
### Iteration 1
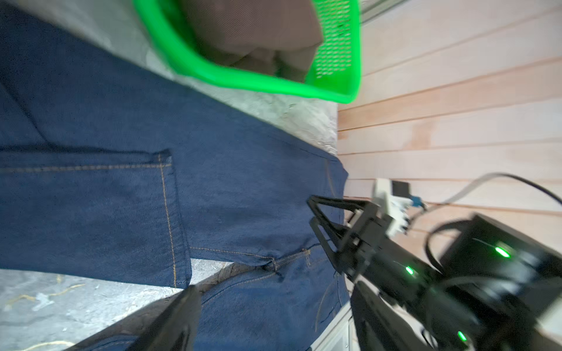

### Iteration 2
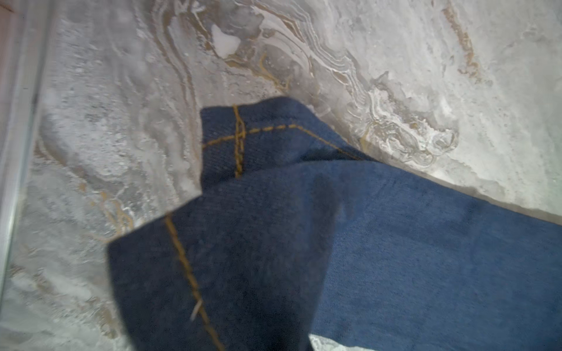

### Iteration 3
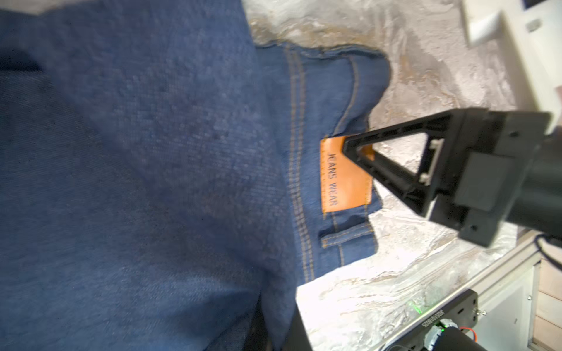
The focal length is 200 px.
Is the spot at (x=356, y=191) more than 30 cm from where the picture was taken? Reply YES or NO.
NO.
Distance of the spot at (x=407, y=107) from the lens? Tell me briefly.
Depth: 23 cm.
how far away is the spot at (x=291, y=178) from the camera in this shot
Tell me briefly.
About 17 cm from the camera.
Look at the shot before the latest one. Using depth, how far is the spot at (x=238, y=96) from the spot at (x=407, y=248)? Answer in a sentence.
It comes to 21 cm.
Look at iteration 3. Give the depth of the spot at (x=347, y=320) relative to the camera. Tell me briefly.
25 cm or so.
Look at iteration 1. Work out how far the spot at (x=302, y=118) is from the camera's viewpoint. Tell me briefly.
Estimated at 41 cm.
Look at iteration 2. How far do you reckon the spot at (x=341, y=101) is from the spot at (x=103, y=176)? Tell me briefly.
Close to 20 cm.
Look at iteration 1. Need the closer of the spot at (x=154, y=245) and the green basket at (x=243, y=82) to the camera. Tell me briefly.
The green basket at (x=243, y=82).
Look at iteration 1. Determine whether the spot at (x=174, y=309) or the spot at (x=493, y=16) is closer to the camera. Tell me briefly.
Closer: the spot at (x=174, y=309)
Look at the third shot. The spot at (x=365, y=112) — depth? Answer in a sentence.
That's 18 cm.
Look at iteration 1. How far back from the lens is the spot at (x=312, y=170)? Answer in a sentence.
I'd say 44 cm.
